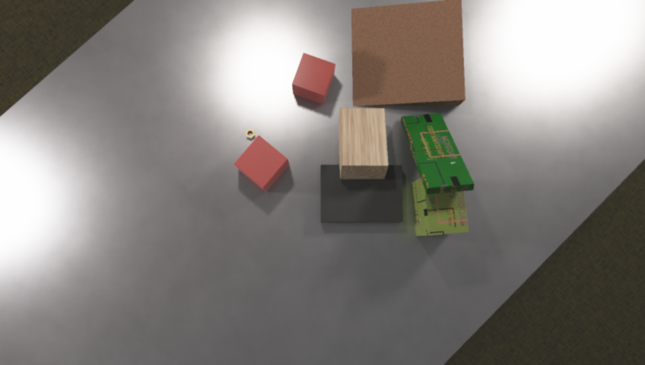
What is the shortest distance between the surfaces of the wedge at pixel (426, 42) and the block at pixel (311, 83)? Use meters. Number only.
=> 0.028
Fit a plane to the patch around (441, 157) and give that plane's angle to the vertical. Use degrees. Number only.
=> 46
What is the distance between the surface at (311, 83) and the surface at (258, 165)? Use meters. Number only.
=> 0.143
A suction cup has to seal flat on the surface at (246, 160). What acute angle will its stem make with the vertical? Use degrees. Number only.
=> 0
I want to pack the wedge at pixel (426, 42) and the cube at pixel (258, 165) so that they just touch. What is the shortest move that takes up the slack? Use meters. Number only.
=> 0.134
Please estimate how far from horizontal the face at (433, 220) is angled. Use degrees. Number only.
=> 0
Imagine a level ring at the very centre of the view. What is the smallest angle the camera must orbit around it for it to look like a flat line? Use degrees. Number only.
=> 84
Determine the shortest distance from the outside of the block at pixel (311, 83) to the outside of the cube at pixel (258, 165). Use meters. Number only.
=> 0.090
